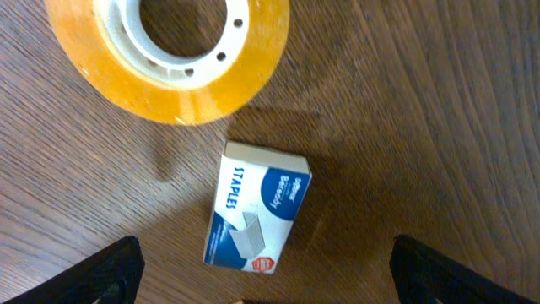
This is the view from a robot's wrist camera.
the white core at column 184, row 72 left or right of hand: left
